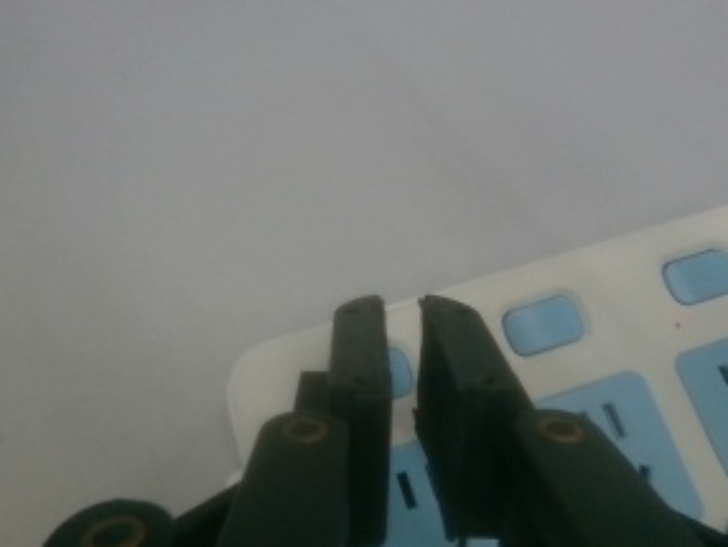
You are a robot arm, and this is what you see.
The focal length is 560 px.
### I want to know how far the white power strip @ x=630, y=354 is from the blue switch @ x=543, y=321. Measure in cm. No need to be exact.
Best guess: 2 centimeters.

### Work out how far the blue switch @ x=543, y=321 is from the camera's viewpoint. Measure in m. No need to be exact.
0.13 meters from the camera.

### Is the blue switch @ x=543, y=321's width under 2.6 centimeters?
yes

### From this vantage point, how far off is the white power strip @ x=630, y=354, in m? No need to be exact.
0.13 meters, roughly.

